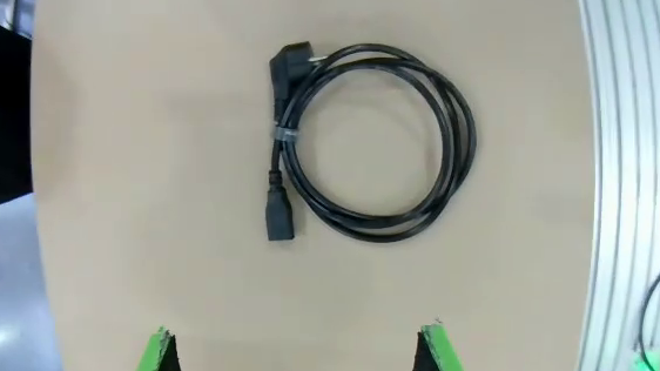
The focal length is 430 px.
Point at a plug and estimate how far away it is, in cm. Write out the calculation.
Pixel: (280, 223)
Edge pixels: (274, 170), (281, 240)
Apparent span = √((281 − 274)² + (240 − 170)²) = 70 px
Real span ≈ 6.0 cm
Distance = focal length × real span / apparent span = 430 × 6.0 / 70 = 36.9 cm
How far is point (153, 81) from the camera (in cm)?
39.0
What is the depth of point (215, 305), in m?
0.410
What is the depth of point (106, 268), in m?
0.438
